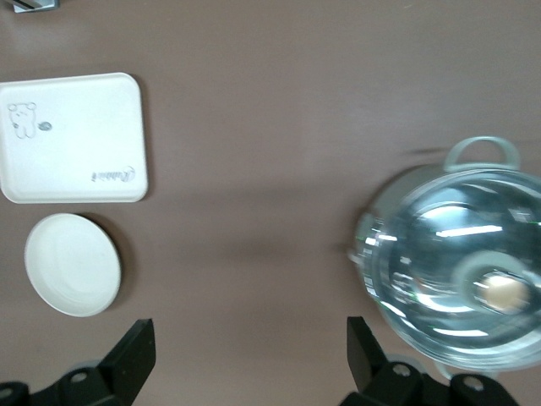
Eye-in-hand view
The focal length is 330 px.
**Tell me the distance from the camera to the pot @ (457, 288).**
Maybe 34.5 centimeters.

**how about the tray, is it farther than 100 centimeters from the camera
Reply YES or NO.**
NO

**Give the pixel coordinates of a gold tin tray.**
I can't find the gold tin tray in this picture.

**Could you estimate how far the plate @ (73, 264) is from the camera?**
Roughly 63.2 centimeters from the viewpoint.

